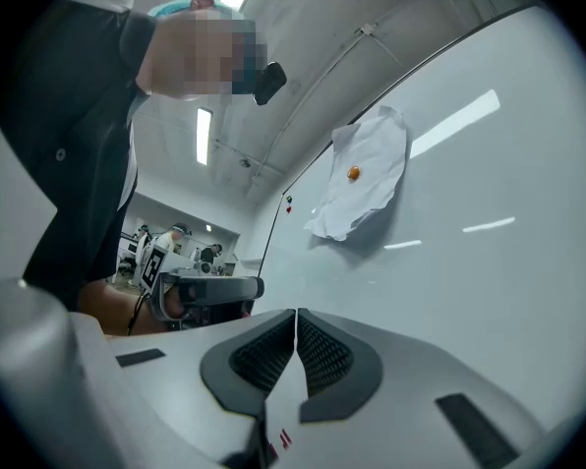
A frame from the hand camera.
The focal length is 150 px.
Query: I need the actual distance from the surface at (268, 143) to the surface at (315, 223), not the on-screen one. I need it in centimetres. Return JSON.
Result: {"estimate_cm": 257}
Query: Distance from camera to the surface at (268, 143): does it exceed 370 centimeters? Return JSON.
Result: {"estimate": false}
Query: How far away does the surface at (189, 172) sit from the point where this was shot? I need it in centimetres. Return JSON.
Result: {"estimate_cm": 343}
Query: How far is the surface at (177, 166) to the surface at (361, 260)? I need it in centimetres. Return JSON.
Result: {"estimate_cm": 486}
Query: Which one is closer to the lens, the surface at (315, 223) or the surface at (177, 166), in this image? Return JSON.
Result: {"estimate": "surface at (315, 223)"}
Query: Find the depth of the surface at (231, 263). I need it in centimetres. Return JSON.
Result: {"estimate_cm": 421}
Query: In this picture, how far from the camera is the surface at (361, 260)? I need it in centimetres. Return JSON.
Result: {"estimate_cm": 20}
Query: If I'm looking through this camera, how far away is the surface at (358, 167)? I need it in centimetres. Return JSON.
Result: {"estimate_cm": 28}
